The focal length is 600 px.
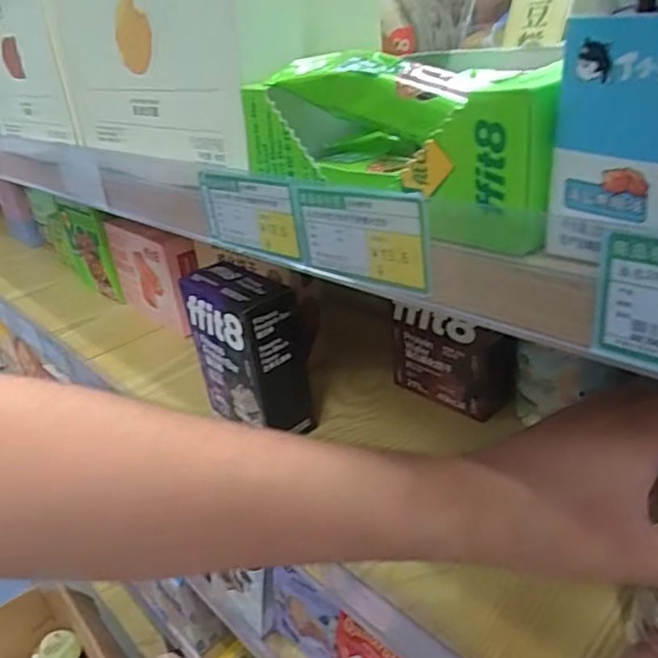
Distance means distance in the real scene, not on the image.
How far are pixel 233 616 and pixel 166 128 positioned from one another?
0.52 meters

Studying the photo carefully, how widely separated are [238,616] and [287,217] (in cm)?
51.6

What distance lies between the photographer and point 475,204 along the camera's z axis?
207mm

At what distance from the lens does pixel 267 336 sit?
1.550ft

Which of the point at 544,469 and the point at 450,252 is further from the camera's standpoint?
the point at 544,469

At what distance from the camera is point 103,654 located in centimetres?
116.9

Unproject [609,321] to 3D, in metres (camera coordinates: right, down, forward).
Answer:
(0.085, -0.002, 0.183)

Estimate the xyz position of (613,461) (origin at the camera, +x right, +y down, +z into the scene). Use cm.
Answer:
(12.0, 5.6, 25.5)

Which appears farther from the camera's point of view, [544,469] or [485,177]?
[544,469]

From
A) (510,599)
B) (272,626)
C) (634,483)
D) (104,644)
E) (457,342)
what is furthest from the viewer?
(104,644)

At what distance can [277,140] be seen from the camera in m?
0.27

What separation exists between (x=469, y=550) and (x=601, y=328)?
0.12 m

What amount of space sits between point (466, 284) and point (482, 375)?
31.2 cm

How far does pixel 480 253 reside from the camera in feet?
0.69

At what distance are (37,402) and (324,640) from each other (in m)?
0.42

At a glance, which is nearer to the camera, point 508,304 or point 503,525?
point 508,304

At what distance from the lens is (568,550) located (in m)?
0.25

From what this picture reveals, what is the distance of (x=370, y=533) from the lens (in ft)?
0.84

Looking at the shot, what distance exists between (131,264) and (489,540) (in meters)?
0.64

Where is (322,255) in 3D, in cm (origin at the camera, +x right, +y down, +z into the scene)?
(-0.3, -3.3, 27.2)

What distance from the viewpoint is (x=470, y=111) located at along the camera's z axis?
0.19 meters

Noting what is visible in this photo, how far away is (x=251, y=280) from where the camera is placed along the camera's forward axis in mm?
504

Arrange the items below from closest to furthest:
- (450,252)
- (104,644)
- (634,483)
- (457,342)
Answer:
(450,252) → (634,483) → (457,342) → (104,644)
